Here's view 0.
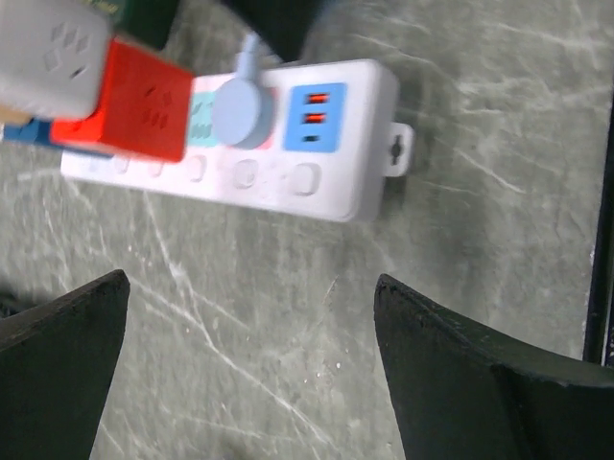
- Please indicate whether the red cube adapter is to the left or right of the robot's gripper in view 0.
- Left.
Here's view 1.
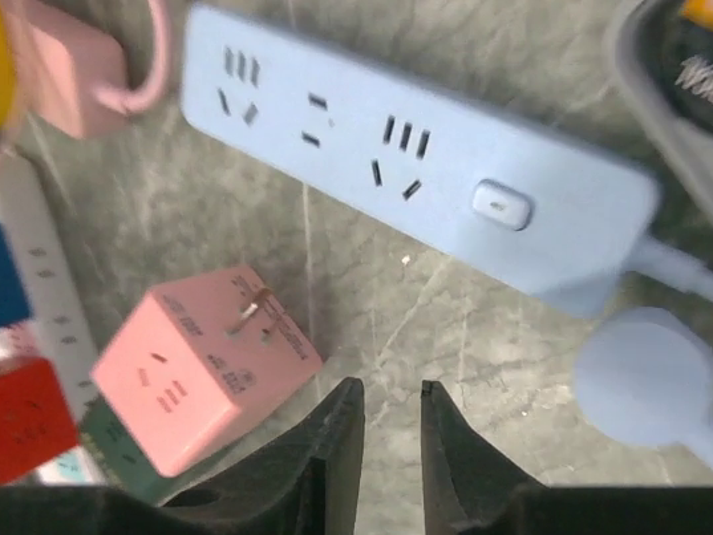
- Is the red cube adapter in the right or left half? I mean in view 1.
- Left.
